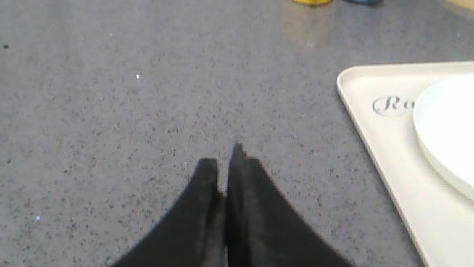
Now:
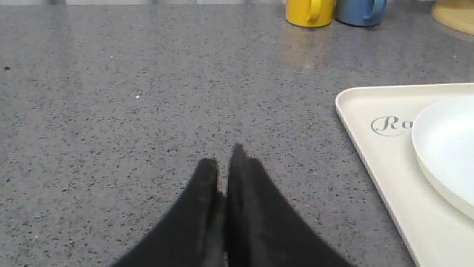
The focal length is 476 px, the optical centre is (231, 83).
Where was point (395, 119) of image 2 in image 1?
[397, 99]
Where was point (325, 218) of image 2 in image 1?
[325, 200]
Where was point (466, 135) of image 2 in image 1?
[468, 116]
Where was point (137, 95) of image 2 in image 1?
[137, 75]
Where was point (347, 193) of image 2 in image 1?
[348, 174]
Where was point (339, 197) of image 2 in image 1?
[339, 178]
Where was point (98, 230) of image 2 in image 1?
[100, 211]
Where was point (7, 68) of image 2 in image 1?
[6, 47]
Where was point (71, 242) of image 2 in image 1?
[72, 223]
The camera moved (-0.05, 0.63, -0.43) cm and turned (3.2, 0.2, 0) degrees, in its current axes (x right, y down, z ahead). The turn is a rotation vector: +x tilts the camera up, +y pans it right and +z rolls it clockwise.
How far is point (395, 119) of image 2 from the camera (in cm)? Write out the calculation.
Same point in image 1: (397, 99)
Lens distortion: small
With the camera's turn undone = (397, 99) rotated by (-3.2, -0.2, 0) degrees = (396, 126)
Shift in y = 126 - 119 = 7 px, too small to triangulate
Estimated depth: about 46.1 cm
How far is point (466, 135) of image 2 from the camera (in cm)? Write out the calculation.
Same point in image 1: (468, 116)
Lens distortion: small
With the camera's turn undone = (468, 116) rotated by (-3.2, -0.2, 0) degrees = (467, 143)
Shift in y = 143 - 135 = 8 px, too small to triangulate
Estimated depth: about 43.8 cm
